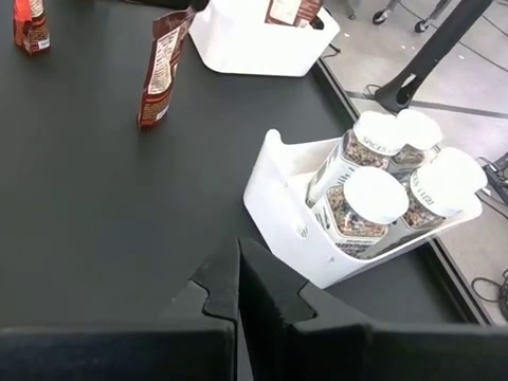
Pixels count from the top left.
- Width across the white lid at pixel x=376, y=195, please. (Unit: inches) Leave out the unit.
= 1.7
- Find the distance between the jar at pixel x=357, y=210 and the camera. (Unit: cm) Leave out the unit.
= 24.7
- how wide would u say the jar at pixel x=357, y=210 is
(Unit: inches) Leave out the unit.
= 2.5
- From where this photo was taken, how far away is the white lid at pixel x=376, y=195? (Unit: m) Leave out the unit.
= 0.249
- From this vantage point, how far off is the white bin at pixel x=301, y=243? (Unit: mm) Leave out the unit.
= 281
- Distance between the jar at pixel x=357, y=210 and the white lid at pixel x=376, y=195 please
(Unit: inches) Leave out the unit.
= 0.7
